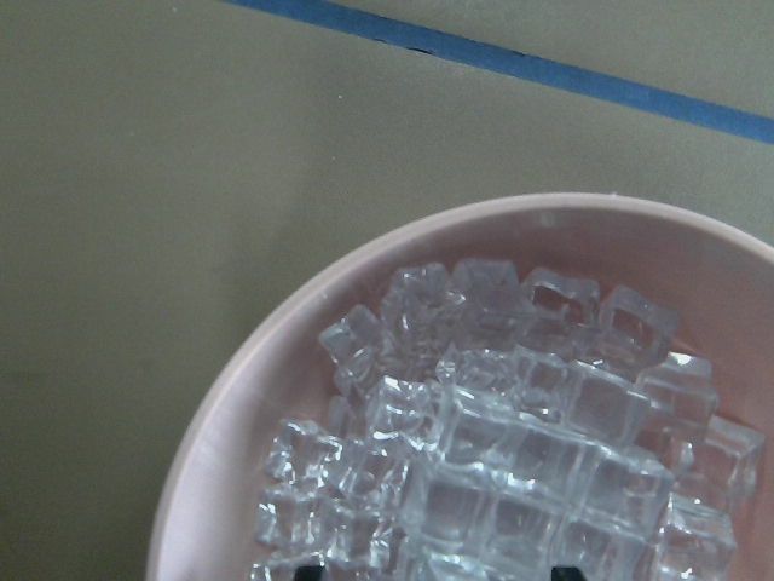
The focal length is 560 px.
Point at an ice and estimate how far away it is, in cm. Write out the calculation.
Location: (302, 453)
Edge pixels: (293, 483), (316, 424)
Apparent span = sqrt((316 - 293)^2 + (483 - 424)^2) = 63 px
True span: about 2.1 cm
Distance from the camera = focal length * true span / apparent span = 560 * 2.1 / 63 = 18.7 cm
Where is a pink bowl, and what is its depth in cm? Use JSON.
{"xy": [699, 266], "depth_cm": 15.3}
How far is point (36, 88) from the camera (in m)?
0.23
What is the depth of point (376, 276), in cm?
16.0
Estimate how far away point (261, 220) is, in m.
0.23
